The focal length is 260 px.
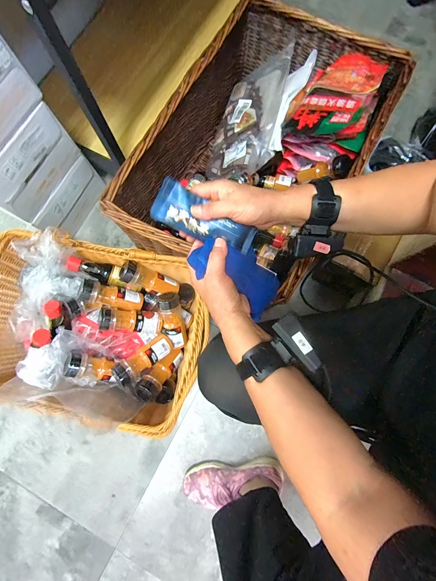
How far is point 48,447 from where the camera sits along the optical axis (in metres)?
0.688

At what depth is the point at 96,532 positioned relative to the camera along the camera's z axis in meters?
0.664

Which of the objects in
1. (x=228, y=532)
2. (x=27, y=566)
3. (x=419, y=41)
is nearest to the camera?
(x=228, y=532)

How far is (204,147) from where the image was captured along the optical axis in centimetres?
81.8

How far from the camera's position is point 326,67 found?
0.712 meters

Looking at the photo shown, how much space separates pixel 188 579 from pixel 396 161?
3.907 feet

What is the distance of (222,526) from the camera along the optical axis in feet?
1.583

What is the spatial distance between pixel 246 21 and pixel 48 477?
52.59 inches

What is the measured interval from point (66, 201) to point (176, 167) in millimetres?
323

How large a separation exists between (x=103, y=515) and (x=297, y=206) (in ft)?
2.841

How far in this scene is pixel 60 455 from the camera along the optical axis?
0.680 metres

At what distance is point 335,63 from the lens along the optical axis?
26.79 inches

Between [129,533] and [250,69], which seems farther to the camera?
[250,69]

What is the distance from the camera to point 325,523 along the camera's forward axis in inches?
8.60

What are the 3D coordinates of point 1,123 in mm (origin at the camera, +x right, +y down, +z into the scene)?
(-414, -320, 491)

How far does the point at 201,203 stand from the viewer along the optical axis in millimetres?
345

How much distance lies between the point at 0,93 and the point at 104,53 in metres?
0.495

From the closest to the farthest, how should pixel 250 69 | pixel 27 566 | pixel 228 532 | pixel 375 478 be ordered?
pixel 375 478
pixel 228 532
pixel 27 566
pixel 250 69

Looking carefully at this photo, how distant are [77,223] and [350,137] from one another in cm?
76.4

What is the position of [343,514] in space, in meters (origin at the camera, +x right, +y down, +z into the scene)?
(0.105, 0.187, 0.214)

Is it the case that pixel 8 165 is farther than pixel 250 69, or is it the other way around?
pixel 250 69

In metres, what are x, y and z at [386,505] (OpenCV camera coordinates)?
(0.139, 0.177, 0.212)
